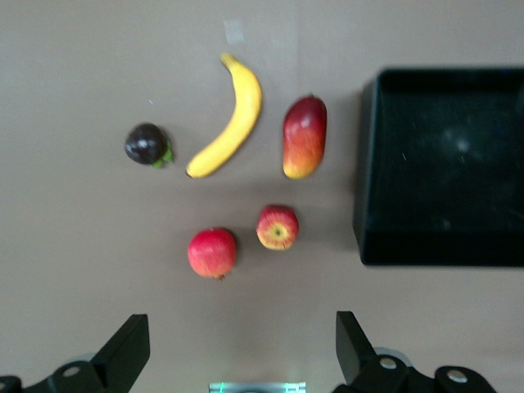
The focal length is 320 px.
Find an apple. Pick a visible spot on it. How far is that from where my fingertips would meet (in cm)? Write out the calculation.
Where the fingertips would meet: at (244, 320), depth ~ 16.4 cm
Apple: at (277, 227), depth ~ 47.7 cm
Forward = object depth - fingertip depth = 47.7 - 16.4 = 31.3 cm
Right of the fingertips ~ 2.9 cm
Down from the fingertips ~ -2.2 cm
Straight-line distance = sqrt(forward**2 + right**2 + down**2) = sqrt(31.3**2 + 2.9**2 + (-2.2)**2) = 31.5 cm
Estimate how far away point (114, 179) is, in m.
0.524
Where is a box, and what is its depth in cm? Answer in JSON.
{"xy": [439, 196], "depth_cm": 51.8}
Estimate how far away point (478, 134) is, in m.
0.488
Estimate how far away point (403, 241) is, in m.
0.493
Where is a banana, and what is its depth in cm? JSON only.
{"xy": [226, 143], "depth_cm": 46.7}
